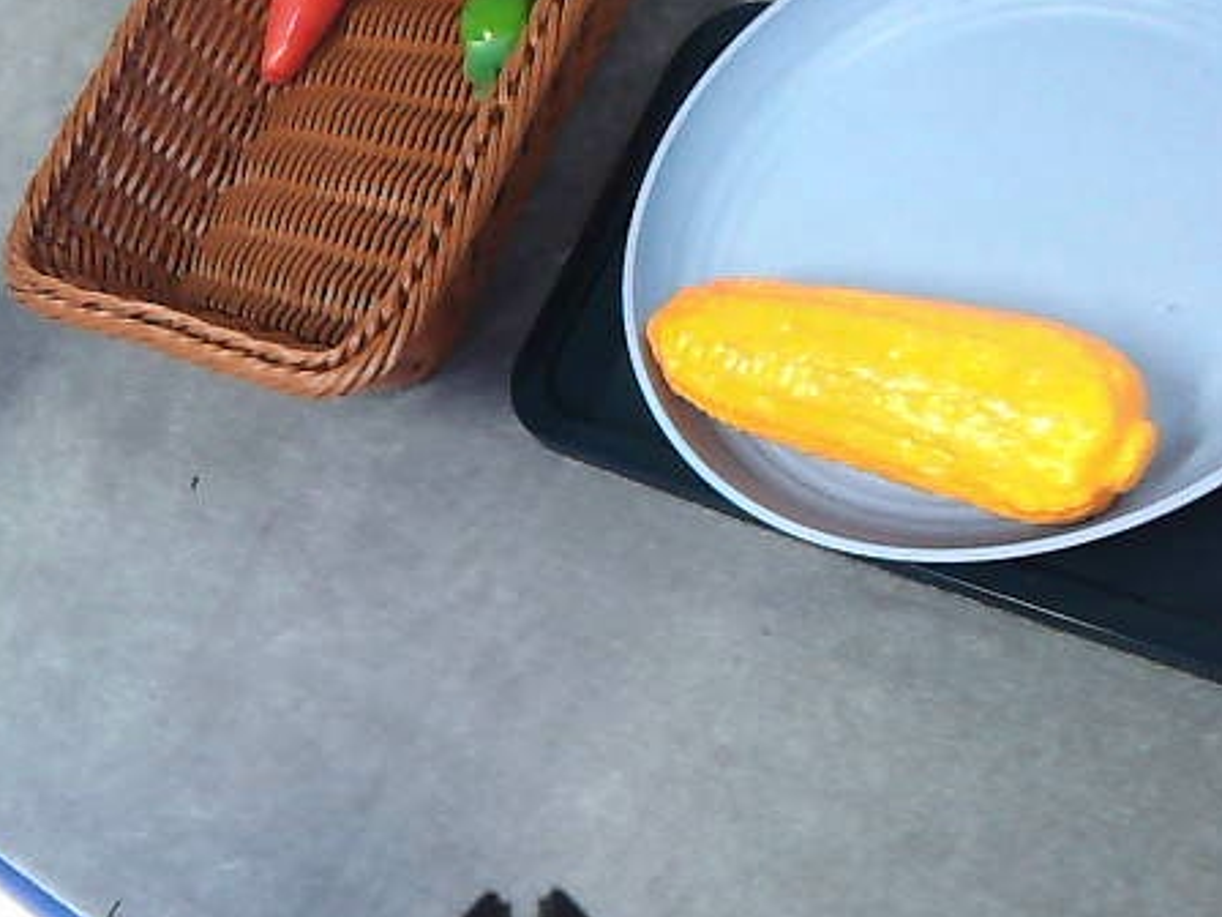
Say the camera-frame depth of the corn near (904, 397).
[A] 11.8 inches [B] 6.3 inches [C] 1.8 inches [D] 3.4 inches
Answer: A
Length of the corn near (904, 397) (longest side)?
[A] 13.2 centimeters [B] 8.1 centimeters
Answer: A
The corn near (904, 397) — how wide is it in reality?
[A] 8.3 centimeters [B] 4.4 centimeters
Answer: B
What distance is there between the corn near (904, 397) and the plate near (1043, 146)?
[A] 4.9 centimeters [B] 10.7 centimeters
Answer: B
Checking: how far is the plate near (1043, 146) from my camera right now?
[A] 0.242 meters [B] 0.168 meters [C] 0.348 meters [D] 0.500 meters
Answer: C
